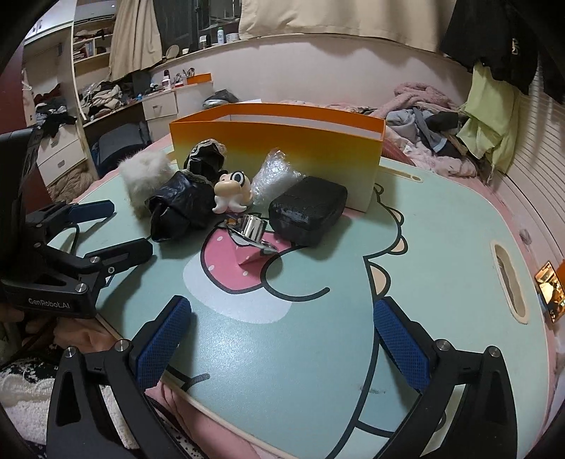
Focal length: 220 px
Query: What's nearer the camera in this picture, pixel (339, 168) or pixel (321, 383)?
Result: Pixel (321, 383).
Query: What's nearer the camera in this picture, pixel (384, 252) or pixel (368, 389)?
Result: Pixel (368, 389).
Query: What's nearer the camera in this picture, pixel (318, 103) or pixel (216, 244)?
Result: Pixel (216, 244).
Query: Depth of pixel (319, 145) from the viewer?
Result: 159 millimeters.
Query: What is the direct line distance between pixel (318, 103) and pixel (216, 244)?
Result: 1409 millimeters.
